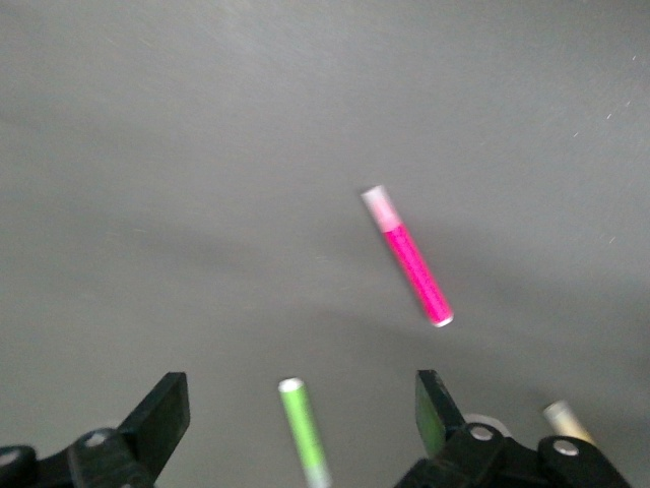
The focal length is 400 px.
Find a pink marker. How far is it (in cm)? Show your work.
Location: (393, 229)
Opposite edges: (370, 189), (445, 323)
Span in pixels = sqrt((445 - 370)^2 + (323 - 189)^2) = 154 px
True span ≈ 13.2 cm
Distance from the camera = focal length * true span / span in pixels = 400 * 13.2 / 154 = 34.3 cm
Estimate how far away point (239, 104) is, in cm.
30.7
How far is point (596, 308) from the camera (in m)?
0.328
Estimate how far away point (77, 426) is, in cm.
42.1
